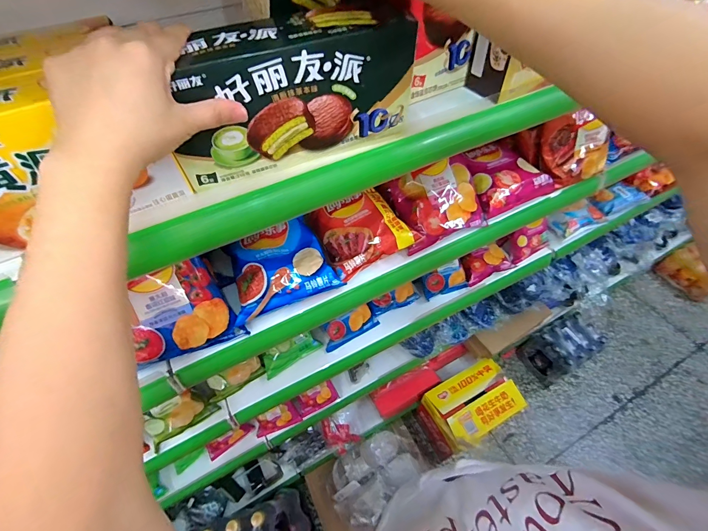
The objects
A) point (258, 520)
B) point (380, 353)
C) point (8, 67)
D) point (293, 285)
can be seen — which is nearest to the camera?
point (8, 67)

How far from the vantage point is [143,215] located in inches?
12.10

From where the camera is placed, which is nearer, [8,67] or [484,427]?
[8,67]

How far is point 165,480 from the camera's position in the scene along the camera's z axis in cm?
86.2

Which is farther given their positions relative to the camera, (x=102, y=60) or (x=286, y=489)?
(x=286, y=489)

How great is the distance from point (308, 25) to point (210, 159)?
0.461 feet

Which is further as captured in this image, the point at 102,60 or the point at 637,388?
the point at 637,388

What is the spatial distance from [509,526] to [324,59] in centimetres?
38.4

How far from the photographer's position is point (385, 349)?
40.73 inches

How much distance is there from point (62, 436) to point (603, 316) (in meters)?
2.225

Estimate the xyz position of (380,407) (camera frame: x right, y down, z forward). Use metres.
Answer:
(0.096, 0.511, 1.176)

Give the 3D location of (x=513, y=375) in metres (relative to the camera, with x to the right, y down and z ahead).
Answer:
(0.744, 0.513, 1.524)

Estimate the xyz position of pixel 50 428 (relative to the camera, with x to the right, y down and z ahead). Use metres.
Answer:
(-0.150, 0.081, 0.161)

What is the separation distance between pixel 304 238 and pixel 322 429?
2.827 ft

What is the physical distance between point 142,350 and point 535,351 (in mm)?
1530

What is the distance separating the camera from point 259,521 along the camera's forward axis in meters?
0.809

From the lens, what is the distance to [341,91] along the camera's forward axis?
29.5 centimetres

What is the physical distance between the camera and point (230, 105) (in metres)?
0.263

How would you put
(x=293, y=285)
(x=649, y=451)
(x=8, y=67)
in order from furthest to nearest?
1. (x=649, y=451)
2. (x=293, y=285)
3. (x=8, y=67)

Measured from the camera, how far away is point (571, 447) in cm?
135.6

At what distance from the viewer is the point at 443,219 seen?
0.570 meters

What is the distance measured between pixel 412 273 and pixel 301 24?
2.020 ft

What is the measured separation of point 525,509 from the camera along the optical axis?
226mm
